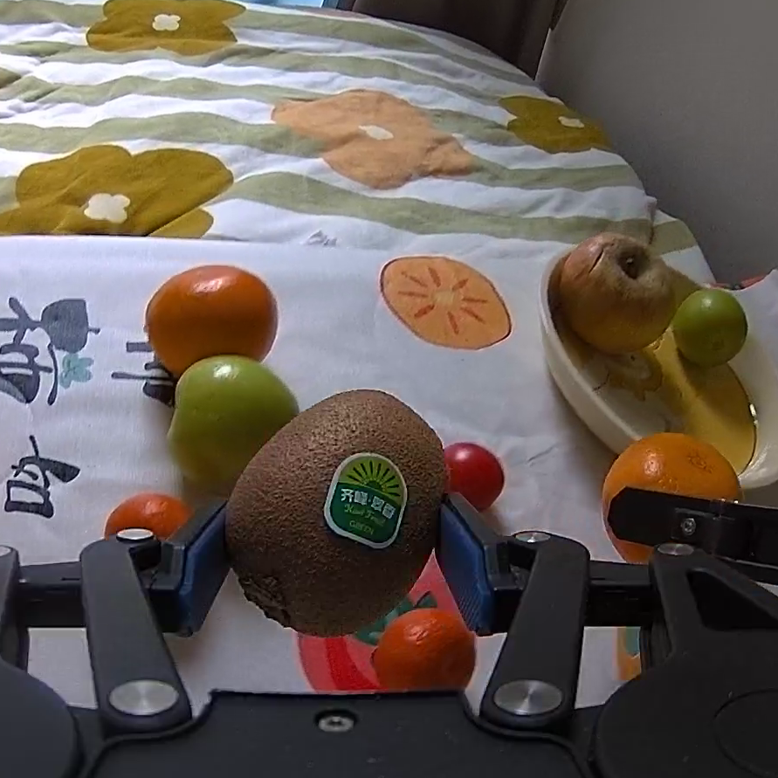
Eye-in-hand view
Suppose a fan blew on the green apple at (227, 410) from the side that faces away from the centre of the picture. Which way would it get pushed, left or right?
right

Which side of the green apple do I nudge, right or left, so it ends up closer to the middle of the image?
left

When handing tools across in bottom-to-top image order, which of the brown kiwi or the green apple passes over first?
the brown kiwi

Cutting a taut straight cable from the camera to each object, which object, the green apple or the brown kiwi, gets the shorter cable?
the brown kiwi

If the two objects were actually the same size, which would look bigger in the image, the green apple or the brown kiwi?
the brown kiwi

